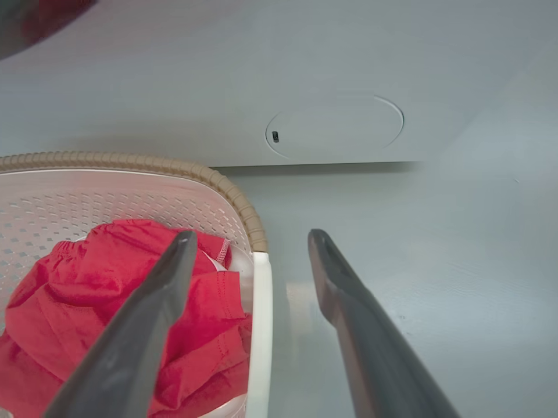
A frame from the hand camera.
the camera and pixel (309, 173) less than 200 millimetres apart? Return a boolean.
false

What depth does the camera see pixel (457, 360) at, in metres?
approx. 0.238 metres

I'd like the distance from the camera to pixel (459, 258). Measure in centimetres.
approx. 26.7 centimetres

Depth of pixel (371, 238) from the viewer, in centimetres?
approx. 28.2 centimetres

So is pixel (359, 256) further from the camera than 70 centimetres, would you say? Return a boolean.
false

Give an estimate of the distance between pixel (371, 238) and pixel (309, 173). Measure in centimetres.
approx. 9.0 centimetres

